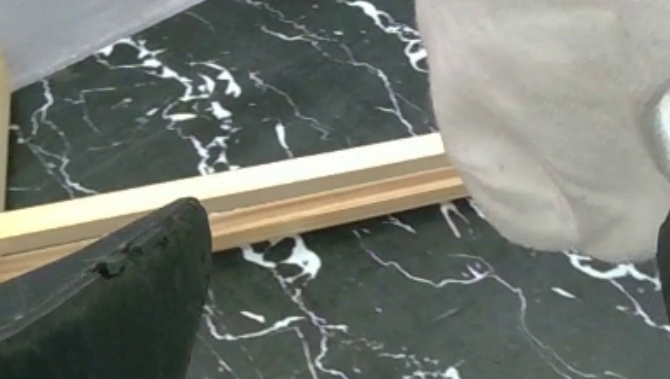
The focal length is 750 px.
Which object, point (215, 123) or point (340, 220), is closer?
point (340, 220)

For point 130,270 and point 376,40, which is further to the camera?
point 376,40

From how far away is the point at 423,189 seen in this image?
362mm

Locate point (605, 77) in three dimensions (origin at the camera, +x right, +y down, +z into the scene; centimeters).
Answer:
(4.7, -1.9, 12.3)

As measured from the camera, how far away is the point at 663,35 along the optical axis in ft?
0.363

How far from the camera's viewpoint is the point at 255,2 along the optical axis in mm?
483

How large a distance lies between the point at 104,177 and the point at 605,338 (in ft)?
0.835

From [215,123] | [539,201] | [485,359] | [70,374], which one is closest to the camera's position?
[70,374]

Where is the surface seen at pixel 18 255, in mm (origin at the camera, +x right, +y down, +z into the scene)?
(-127, 26, 328)

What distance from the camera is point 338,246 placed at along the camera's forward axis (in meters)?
0.363

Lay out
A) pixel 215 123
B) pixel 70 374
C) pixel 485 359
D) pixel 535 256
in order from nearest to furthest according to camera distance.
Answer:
pixel 70 374 → pixel 485 359 → pixel 535 256 → pixel 215 123

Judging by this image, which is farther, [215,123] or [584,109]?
[215,123]

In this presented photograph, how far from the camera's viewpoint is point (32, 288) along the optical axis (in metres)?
0.104

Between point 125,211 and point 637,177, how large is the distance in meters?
0.232

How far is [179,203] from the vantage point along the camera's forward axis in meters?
0.145

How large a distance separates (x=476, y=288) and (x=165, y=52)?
0.766ft

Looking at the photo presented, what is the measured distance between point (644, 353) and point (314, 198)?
0.164 meters

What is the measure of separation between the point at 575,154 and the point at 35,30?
1.203 feet

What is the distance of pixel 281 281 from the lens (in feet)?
1.155

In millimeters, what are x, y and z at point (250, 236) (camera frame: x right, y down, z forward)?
(-37, 21, 354)

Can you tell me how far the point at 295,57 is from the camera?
450 mm

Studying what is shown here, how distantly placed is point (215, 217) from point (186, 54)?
0.467 feet

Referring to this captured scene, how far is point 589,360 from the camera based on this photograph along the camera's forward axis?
1.055 feet
